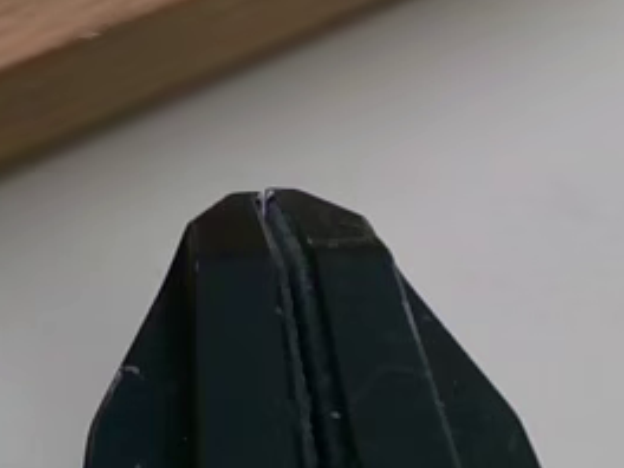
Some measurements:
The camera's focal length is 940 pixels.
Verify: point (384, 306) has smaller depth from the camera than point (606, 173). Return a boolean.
true
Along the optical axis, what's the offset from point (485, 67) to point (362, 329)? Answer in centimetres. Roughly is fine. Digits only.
-8
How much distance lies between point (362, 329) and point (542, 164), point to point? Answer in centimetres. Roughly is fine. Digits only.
8
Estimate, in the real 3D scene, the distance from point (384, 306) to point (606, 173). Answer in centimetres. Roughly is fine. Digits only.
9
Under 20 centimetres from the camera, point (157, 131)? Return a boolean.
true
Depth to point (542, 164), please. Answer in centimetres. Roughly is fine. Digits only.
14
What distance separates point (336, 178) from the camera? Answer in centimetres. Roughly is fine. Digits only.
13
